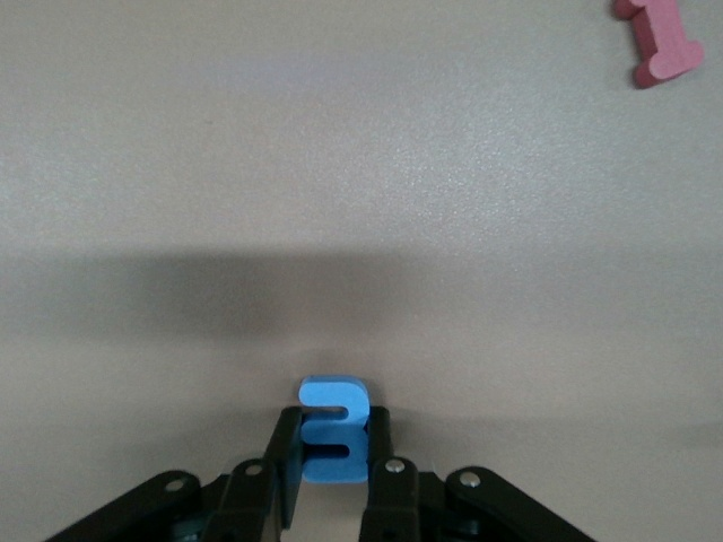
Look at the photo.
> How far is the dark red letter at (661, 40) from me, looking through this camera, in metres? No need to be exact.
0.14 m
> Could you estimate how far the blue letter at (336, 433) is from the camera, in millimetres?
148 mm
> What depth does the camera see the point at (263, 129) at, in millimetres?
146 mm
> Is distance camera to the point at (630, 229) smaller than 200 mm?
Yes
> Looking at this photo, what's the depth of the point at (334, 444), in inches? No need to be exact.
6 in
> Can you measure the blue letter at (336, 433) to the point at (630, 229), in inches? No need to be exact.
5 in
